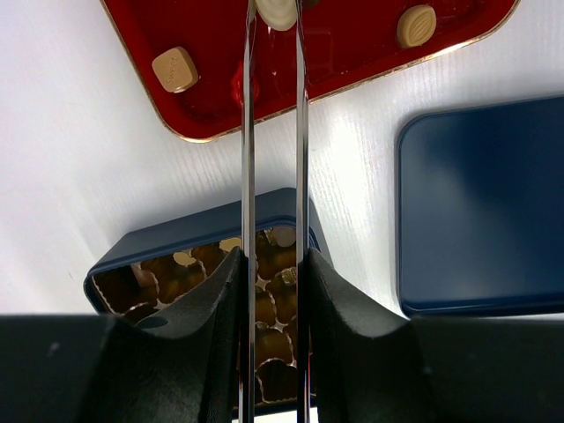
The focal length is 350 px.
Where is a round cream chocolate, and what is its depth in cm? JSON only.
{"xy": [418, 22], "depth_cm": 20.8}
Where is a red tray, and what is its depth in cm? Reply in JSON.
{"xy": [353, 48], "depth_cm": 22.9}
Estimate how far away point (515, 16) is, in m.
0.218
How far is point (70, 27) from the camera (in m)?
0.239
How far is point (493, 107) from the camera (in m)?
0.240
